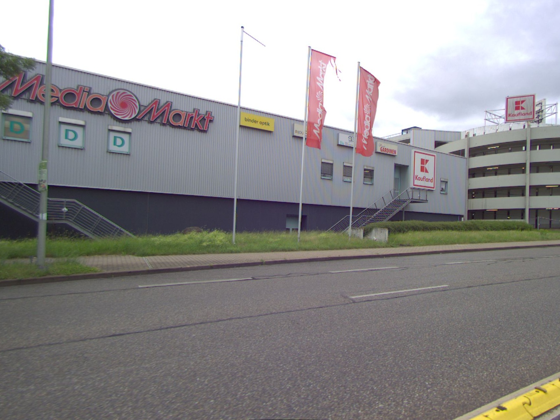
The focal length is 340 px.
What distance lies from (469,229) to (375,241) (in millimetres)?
11439

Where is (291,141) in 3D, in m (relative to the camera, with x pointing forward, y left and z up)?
(29.60, -0.96, 5.65)

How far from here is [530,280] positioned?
324 inches

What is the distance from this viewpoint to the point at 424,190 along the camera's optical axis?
116ft

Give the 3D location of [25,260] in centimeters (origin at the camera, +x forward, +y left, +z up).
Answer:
(994, 722, -138)

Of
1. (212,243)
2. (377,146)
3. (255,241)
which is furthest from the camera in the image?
(377,146)

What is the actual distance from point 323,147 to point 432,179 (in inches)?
617

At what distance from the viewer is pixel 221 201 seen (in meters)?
26.7

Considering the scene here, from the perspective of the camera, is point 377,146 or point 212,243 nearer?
point 212,243

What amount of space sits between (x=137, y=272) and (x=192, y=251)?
3720 mm

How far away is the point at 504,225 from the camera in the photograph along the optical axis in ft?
108

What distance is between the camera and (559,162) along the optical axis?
154 ft

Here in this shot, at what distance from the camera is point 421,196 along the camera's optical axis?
3867 centimetres

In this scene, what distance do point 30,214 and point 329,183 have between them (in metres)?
22.3

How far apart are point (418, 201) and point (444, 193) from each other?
486 cm

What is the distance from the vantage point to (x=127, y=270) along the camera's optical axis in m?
10.0

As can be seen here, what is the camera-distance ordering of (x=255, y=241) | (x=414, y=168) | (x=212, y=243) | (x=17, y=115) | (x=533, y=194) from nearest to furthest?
(x=212, y=243)
(x=255, y=241)
(x=17, y=115)
(x=414, y=168)
(x=533, y=194)

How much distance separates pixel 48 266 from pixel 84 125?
15293mm

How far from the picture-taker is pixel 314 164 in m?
30.9

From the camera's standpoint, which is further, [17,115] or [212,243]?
[17,115]

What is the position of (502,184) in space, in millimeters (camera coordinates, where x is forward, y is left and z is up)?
(48274, -31673, 3418)

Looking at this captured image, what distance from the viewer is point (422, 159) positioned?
38372mm

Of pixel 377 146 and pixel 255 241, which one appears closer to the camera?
pixel 255 241
